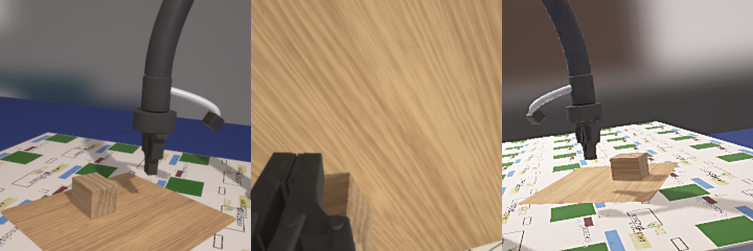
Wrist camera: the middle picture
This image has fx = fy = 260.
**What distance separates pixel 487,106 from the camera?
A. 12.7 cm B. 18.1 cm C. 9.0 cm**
B. 18.1 cm

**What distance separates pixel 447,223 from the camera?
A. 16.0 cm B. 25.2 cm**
B. 25.2 cm

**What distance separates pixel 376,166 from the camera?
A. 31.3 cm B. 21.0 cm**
B. 21.0 cm

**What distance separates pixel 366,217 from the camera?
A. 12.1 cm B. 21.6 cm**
B. 21.6 cm

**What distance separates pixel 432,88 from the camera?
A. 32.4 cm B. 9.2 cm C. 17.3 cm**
C. 17.3 cm

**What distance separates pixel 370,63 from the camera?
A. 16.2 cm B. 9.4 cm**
A. 16.2 cm

